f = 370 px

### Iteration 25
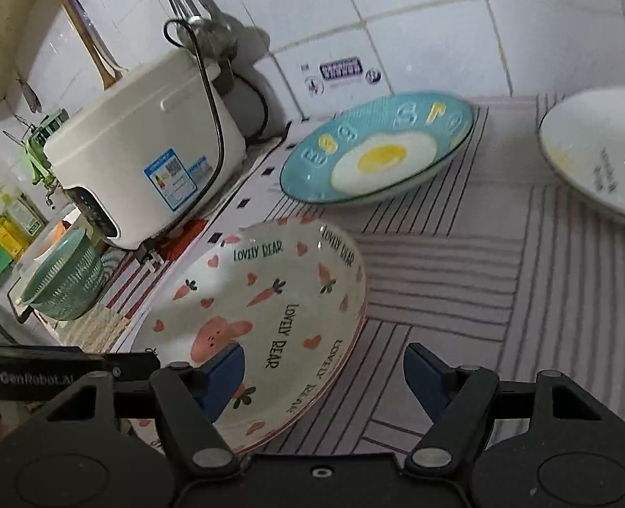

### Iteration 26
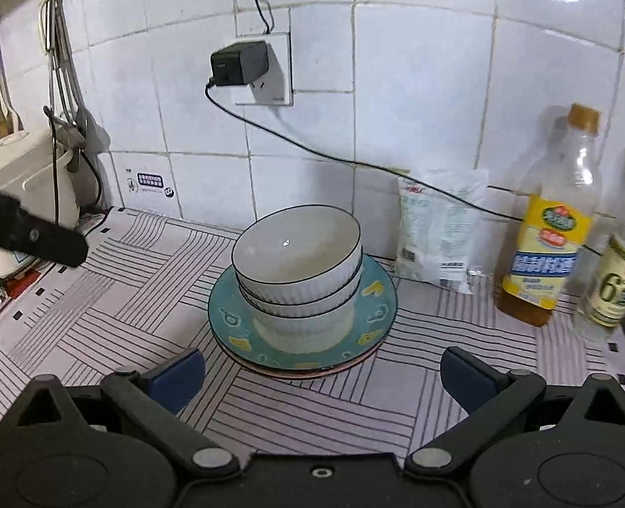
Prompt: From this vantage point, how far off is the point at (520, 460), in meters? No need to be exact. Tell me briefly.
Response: Roughly 0.05 meters from the viewpoint.

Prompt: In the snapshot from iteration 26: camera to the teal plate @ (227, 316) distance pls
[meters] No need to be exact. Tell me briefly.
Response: About 0.39 meters from the camera.

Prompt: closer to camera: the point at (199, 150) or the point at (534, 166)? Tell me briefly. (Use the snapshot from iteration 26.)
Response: The point at (534, 166) is the nearer one.

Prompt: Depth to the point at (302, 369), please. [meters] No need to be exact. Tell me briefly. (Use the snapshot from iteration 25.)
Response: Approximately 0.19 meters.

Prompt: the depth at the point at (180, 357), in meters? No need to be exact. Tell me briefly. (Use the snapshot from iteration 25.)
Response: Approximately 0.26 meters.

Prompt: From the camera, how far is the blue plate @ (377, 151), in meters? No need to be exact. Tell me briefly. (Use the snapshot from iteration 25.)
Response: The camera is 0.36 meters from the blue plate @ (377, 151).

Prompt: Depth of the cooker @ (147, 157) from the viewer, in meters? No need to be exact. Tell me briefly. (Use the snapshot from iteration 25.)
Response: Close to 0.39 meters.

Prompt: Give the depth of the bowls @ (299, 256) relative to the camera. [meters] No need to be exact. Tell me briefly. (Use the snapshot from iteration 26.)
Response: It's 0.34 meters away.

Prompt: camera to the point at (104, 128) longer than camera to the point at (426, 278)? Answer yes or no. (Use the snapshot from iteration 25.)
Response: Yes.

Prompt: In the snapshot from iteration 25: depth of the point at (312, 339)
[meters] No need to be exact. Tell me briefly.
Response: I'd say 0.21 meters.

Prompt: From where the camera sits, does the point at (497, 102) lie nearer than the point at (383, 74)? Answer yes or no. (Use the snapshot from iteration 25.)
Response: Yes.

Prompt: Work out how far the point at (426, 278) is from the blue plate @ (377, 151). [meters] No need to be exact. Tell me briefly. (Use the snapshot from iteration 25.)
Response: Somewhere around 0.19 meters.

